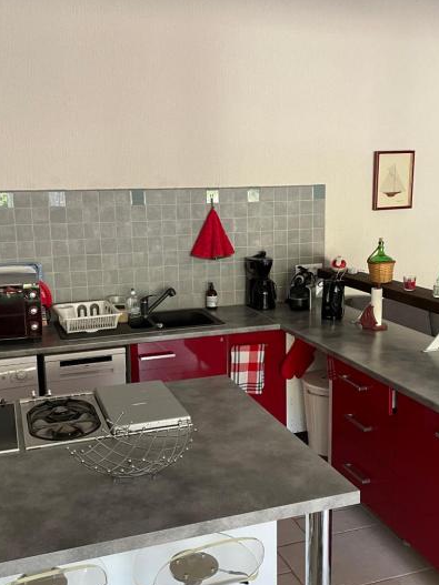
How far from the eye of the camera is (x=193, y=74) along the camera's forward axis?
13.2 ft

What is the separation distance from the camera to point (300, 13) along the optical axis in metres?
4.18

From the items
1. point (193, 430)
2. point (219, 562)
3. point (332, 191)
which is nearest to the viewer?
point (219, 562)

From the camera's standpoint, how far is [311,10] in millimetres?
4203

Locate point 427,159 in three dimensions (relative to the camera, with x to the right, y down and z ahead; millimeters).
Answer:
(1396, -895, 4614)

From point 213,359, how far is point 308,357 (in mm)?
577

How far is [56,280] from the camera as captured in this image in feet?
13.1

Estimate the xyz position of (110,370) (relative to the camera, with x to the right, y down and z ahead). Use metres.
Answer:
(-0.57, 0.41, 3.59)

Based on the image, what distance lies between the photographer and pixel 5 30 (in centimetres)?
367

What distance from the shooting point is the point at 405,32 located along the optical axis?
174 inches

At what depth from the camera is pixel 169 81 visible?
13.1ft

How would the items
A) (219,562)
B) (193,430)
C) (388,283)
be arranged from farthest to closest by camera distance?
(388,283), (193,430), (219,562)

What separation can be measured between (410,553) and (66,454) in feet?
6.27

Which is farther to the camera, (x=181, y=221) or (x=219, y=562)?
(x=181, y=221)

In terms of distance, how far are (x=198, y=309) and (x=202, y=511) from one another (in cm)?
261

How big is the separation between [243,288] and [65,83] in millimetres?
1625

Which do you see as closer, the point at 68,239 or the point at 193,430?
the point at 193,430

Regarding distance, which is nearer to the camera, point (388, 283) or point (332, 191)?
point (388, 283)

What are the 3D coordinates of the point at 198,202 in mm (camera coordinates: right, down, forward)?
(-129, -548, 4181)

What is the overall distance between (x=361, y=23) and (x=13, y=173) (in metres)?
2.32

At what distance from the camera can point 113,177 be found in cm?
398

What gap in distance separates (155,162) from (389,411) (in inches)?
78.8

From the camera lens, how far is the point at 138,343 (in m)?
3.62
